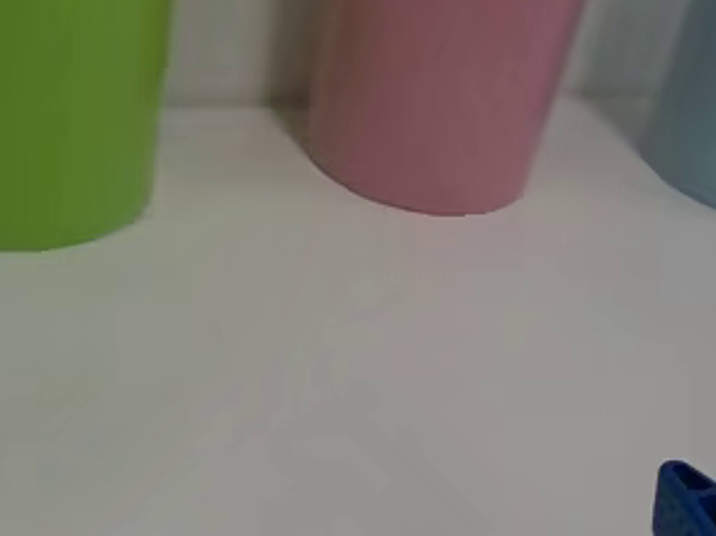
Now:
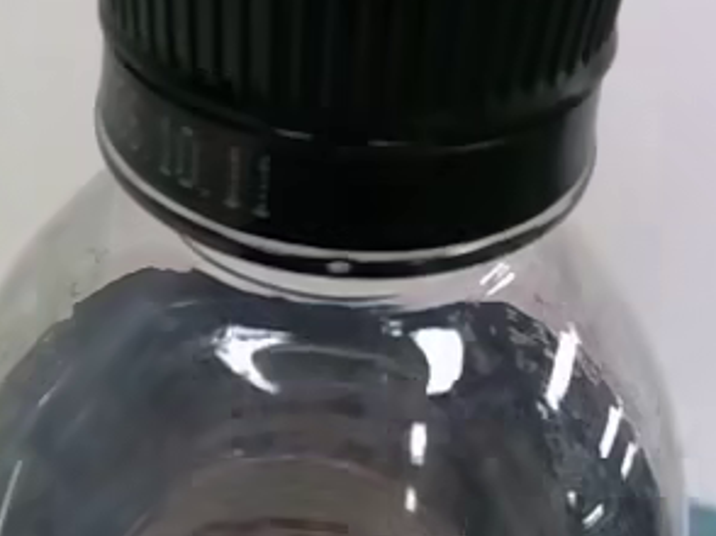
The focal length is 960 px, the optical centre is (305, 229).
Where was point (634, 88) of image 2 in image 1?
out of view
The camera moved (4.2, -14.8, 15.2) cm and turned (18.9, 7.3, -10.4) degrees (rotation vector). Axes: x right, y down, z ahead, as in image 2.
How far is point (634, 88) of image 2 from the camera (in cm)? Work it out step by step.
Same point in image 1: out of view, so can't triangulate
Depth by eye ≈ 52.3 cm
